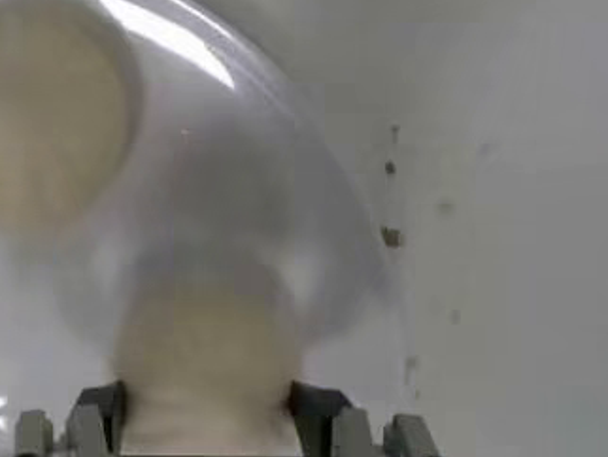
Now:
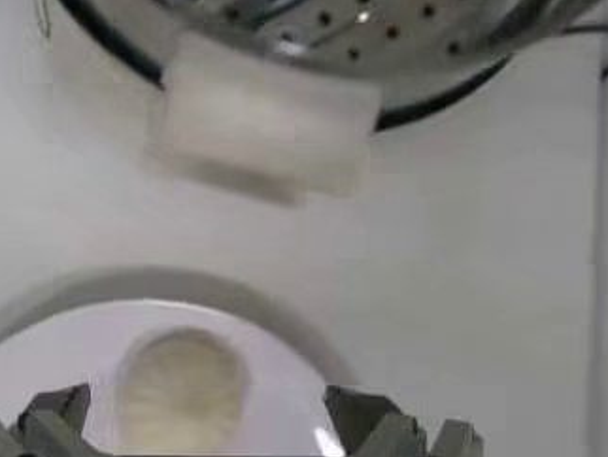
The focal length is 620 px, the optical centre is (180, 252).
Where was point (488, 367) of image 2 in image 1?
[474, 76]
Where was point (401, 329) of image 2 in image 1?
[341, 24]
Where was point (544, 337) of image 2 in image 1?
[556, 29]
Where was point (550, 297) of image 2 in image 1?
out of view
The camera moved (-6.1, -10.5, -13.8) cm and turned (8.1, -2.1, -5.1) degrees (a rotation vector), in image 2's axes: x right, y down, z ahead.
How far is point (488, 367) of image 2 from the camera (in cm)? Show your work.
Same point in image 1: (474, 76)
Lens distortion: small
Corrected for the turn = (474, 76) rotated by (-8.1, 2.1, 5.1) degrees = (505, 192)
Disparity in y = 192 − 367 = -175 px
Pixels from centre = 192 − 252 = -60 px
Depth = (focal length × move down − pixels from centre × move ahead) / disparity = (620 × (-10.5) − (-60) × (-13.8)) / (-175) = (-6510 − 828) / (-175) = -7338 / (-175) = 41.9 cm
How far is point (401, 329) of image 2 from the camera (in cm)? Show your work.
Same point in image 1: (341, 24)
Lens distortion: small
Corrected for the turn = (341, 24) rotated by (-8.1, 2.1, 5.1) degrees = (374, 133)
Disparity in y = 133 − 329 = -196 px
Pixels from centre = 133 − 252 = -119 px
Depth = (focal length × move down − pixels from centre × move ahead) / disparity = (620 × (-10.5) − (-119) × (-13.8)) / (-196) = (-6510 − 1642.2) / (-196) = -8152.2 / (-196) = 41.6 cm
